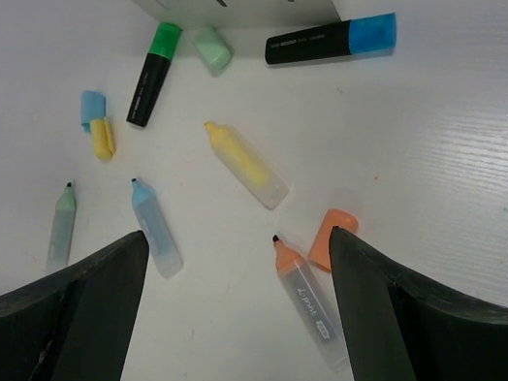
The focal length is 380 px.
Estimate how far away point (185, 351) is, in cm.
32.4
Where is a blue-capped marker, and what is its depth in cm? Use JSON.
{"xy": [332, 41], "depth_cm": 29.4}
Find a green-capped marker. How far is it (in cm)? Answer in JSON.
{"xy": [153, 75], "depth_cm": 37.9}
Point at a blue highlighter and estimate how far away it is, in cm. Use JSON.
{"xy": [154, 235], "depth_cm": 34.8}
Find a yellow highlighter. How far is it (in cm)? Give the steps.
Pixel: (247, 164)
Opposite edges: (232, 173), (255, 151)
Span in pixels = sqrt((255 - 232)^2 + (173 - 151)^2) = 32 px
Real span ≈ 2.7 cm
Distance = focal length * real span / span in pixels = 380 * 2.7 / 32 = 32.1 cm
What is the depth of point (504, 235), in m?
0.23
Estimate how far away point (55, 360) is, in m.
0.08
